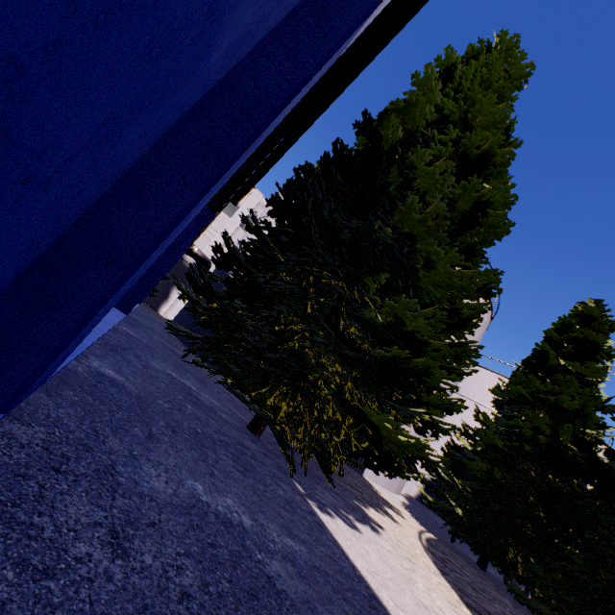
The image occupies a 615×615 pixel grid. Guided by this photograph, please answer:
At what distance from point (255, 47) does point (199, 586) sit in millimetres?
4064

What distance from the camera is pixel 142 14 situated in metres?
1.21

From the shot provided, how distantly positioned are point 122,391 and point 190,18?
403 cm

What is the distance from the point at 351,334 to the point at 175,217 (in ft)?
17.0

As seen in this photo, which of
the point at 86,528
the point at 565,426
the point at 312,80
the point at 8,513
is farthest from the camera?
the point at 565,426

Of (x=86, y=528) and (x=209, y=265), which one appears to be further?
(x=209, y=265)

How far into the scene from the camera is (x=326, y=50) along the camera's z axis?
298 cm

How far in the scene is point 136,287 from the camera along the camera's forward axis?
11.1m

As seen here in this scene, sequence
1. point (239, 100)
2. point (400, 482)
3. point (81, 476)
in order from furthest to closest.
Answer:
point (400, 482), point (239, 100), point (81, 476)

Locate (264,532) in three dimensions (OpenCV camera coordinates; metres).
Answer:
(-0.42, 2.24, 3.05)

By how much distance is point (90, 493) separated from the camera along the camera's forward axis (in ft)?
6.59

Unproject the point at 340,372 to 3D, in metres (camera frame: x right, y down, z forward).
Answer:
(0.68, 1.34, 6.34)

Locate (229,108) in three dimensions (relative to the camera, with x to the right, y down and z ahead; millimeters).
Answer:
(-664, -1691, 2607)

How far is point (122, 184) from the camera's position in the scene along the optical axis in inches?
90.3

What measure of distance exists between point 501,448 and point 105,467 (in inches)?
526

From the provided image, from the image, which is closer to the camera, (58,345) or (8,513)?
(8,513)

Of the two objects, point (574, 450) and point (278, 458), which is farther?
point (574, 450)

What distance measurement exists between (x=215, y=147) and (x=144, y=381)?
414cm

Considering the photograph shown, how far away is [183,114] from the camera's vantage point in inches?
95.7

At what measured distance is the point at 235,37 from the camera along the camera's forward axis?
2.18 meters

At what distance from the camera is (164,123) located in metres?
2.24

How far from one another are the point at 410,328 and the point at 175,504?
13.3ft

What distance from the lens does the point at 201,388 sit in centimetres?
780
